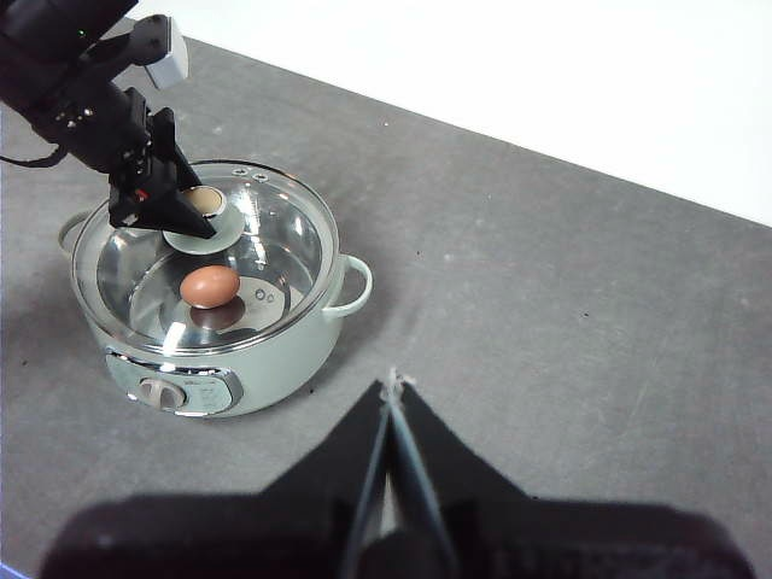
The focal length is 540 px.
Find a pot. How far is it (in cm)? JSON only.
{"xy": [232, 358], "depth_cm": 45.4}
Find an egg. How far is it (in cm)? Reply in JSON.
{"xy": [210, 286], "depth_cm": 54.9}
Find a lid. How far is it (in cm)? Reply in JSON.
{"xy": [129, 274], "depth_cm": 54.4}
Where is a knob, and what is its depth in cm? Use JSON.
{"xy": [159, 392], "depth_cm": 45.9}
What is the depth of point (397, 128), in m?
0.860
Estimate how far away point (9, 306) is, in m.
0.603
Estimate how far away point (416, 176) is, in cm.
79.5
